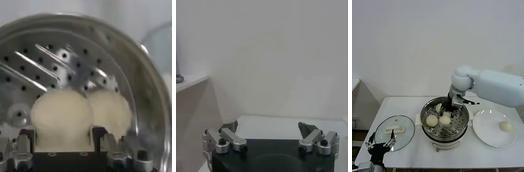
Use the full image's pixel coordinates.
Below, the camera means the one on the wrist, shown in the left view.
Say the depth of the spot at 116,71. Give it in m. 0.339
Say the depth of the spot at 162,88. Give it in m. 0.287
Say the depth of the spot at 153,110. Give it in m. 0.317
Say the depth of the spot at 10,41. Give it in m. 0.277
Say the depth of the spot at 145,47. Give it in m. 0.540
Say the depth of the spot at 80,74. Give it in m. 0.321
